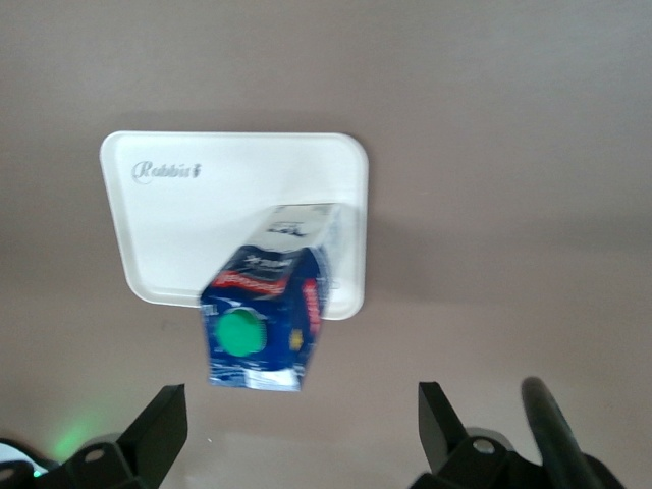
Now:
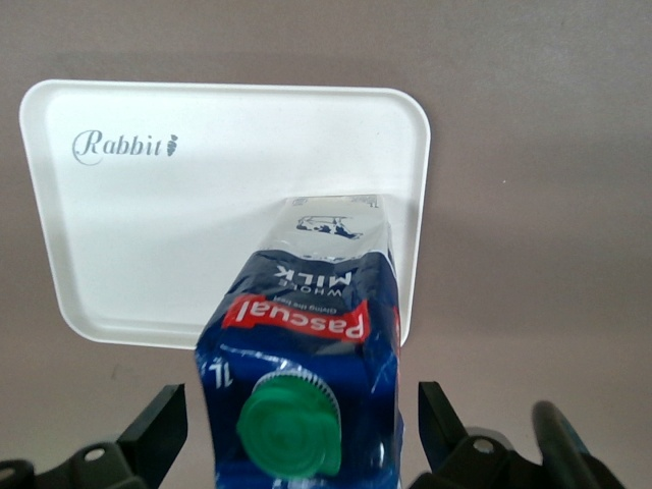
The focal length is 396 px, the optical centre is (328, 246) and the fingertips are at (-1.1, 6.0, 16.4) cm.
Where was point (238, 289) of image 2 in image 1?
[225, 268]
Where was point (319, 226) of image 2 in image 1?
[282, 229]
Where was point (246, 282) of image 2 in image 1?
[230, 264]
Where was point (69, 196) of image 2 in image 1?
[131, 204]
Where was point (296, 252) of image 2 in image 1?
[265, 246]
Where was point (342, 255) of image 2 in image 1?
[292, 248]
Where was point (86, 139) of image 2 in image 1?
[141, 167]
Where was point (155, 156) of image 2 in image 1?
[186, 178]
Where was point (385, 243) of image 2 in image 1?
[319, 241]
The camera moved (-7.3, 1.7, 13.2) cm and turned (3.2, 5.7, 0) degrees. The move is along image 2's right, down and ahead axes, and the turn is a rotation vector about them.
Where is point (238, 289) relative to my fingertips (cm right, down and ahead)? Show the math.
In image 1: (225, 268)
Lens distortion: small
Corrected for the turn = (225, 268) rotated by (-3.2, -5.7, 0) degrees = (181, 291)
Parallax in x = 181 - 238 = -57 px
Pixels from centre = 181 - 328 = -147 px
Depth = (focal length · move right - pixels from centre · move ahead) / parallax = (396 · (-7.3) - (-147) · 13.2) / (-57) = (-2890.8 - (-1940.4)) / (-57) = -950.4 / (-57) = 16.7 cm
Right of the camera = (x - centre x) · depth / focal length = (238 - 328) · 16.7 / 396 = -3.8 cm
Down from the camera = (y - centre y) · depth / focal length = (289 - 246) · 16.7 / 396 = 1.8 cm
Offset = (right, down, depth) - fingertips = (-3.8, 1.8, 16.7) - (-1.1, 6.0, 16.4) = (-2.7, -4.2, 0.3) cm
Would closing now pinch that exact spot? no
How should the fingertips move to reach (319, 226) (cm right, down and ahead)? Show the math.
In image 1: (282, 229)
Lens distortion: small
Corrected for the turn = (282, 229) rotated by (-3.2, -5.7, 0) degrees = (242, 251)
Parallax in x = 242 - 319 = -77 px
Pixels from centre = 242 - 328 = -86 px
Depth = (focal length · move right - pixels from centre · move ahead) / parallax = (396 · (-7.3) - (-86) · 13.2) / (-77) = (-2890.8 - (-1135.2)) / (-77) = -1755.6 / (-77) = 22.8 cm
Right of the camera = (x - centre x) · depth / focal length = (319 - 328) · 22.8 / 396 = -0.5 cm
Down from the camera = (y - centre y) · depth / focal length = (226 - 246) · 22.8 / 396 = -1.2 cm
Offset = (right, down, depth) - fingertips = (-0.5, -1.2, 22.8) - (-1.1, 6.0, 16.4) = (0.6, -7.2, 6.4) cm
Would closing now pinch that exact spot? no
